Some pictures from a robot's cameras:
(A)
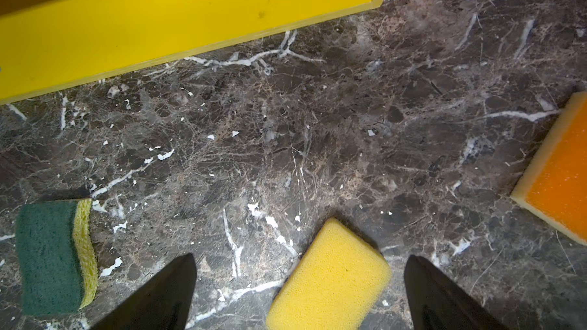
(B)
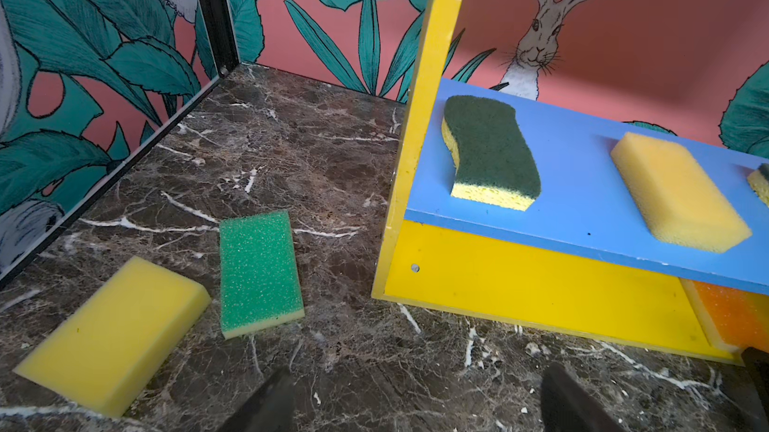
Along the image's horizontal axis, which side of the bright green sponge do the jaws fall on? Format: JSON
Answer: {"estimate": "right"}
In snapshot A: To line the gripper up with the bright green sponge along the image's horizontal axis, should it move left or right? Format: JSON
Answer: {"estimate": "left"}
